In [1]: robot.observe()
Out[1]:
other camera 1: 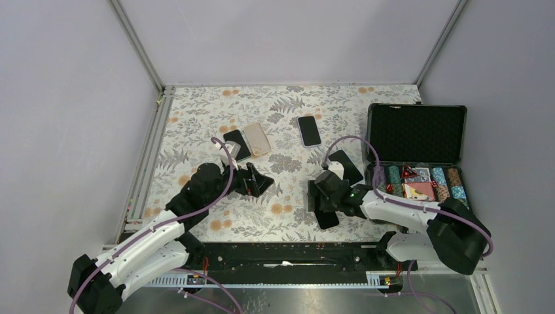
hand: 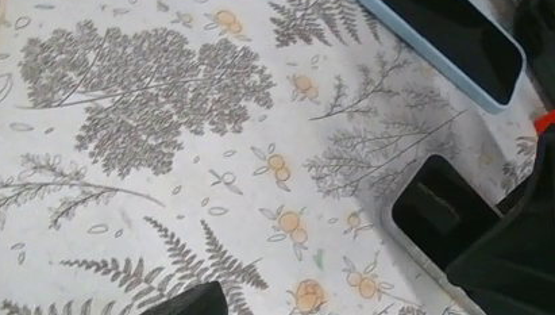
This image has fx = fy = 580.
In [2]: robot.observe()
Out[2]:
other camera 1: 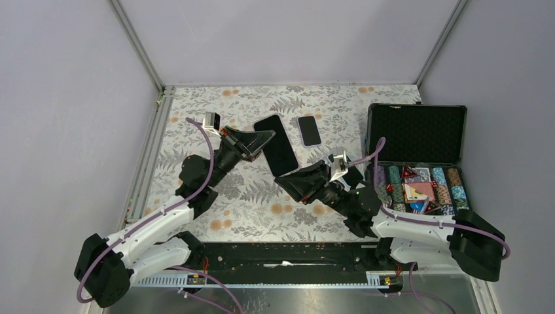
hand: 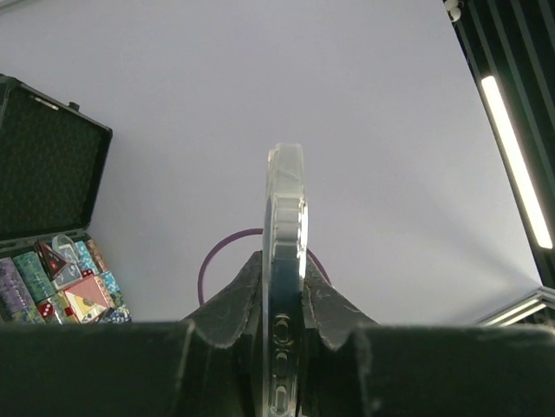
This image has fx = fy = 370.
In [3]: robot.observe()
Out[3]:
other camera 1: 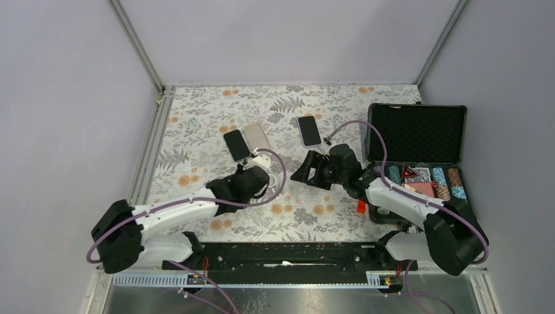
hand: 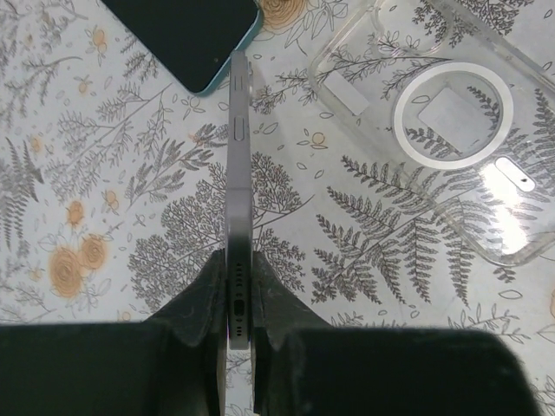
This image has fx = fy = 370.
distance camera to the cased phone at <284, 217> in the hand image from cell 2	4.0 inches
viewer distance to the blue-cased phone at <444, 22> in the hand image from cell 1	17.3 inches
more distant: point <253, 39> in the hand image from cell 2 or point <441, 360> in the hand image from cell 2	point <253, 39> in the hand image from cell 2
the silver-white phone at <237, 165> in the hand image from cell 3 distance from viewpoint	4.4 inches
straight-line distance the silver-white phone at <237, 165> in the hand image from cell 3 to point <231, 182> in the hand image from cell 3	0.3 inches
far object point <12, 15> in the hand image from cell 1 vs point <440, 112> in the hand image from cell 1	point <440, 112> in the hand image from cell 1
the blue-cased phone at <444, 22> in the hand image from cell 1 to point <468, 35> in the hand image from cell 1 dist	0.9 inches
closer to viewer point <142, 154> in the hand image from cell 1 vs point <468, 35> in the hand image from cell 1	point <142, 154> in the hand image from cell 1
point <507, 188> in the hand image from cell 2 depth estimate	33.1 inches
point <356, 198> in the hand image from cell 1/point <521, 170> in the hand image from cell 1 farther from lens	point <521, 170> in the hand image from cell 1
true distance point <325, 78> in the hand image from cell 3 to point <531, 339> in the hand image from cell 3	6.9 inches
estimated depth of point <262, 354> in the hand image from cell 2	3.9 inches
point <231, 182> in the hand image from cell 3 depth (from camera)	4.2 inches
